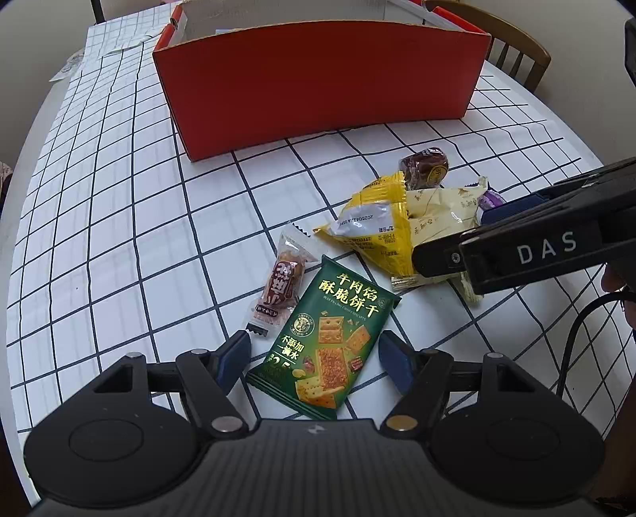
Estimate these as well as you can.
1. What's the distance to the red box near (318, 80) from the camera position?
19.7 cm
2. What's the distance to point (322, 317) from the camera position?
16.0 cm
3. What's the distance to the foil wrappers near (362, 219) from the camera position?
17.0 cm
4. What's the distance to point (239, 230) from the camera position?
20.1 cm
